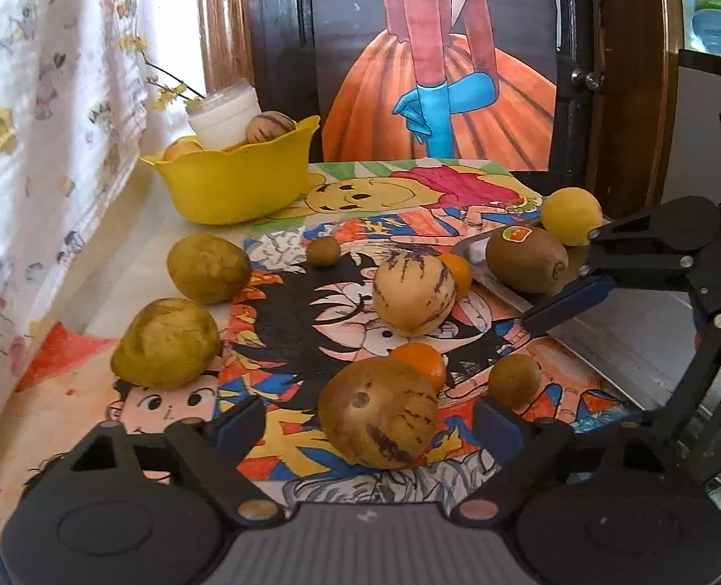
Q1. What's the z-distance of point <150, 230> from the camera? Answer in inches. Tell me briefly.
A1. Point <150, 230> appears at a camera distance of 15.6 in.

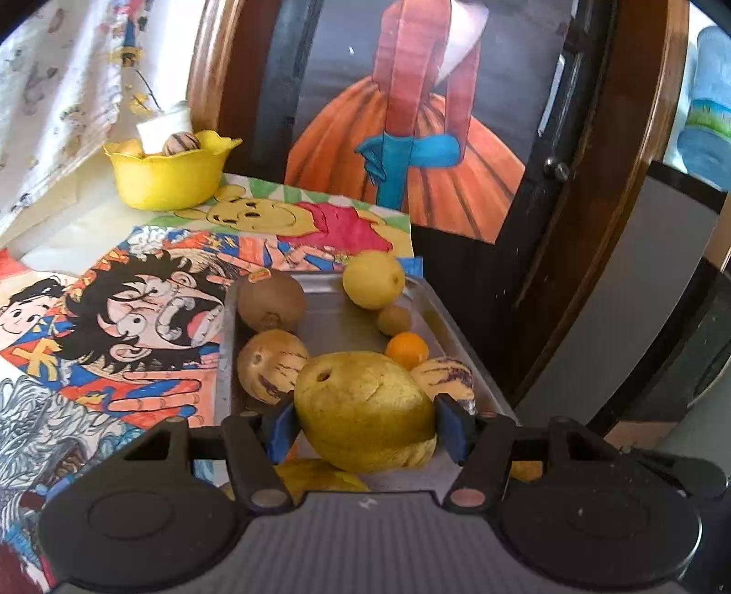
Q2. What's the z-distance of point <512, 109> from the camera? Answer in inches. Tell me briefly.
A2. Point <512, 109> appears at a camera distance of 26.4 in.

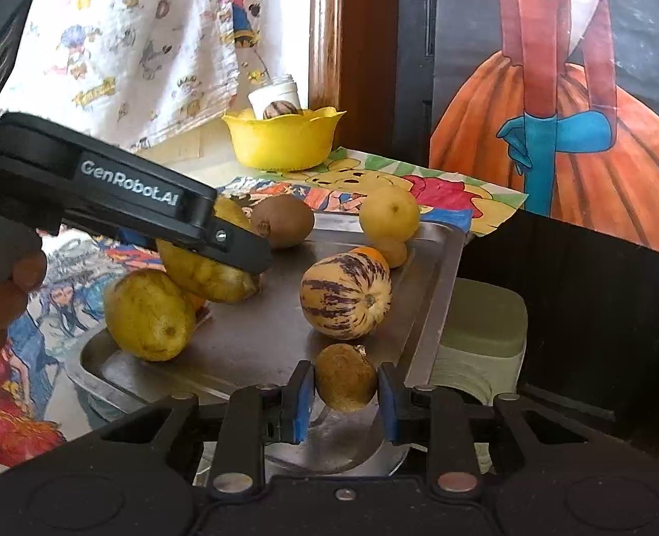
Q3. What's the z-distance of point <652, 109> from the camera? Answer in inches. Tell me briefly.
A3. Point <652, 109> appears at a camera distance of 19.7 in.

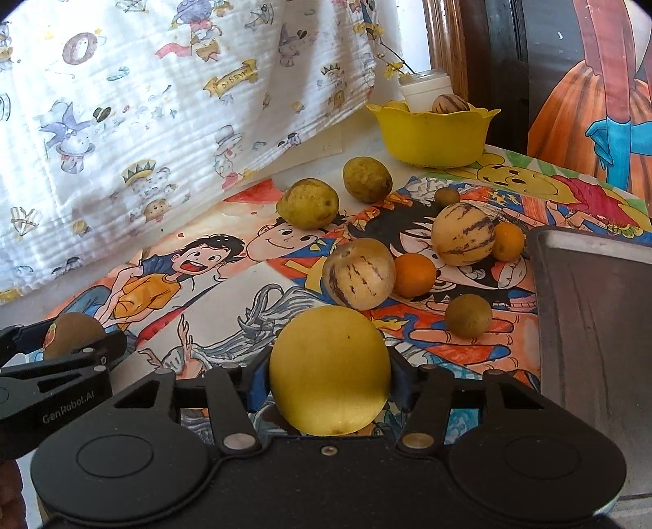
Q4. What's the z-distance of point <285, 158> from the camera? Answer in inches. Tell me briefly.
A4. Point <285, 158> appears at a camera distance of 15.6 in.

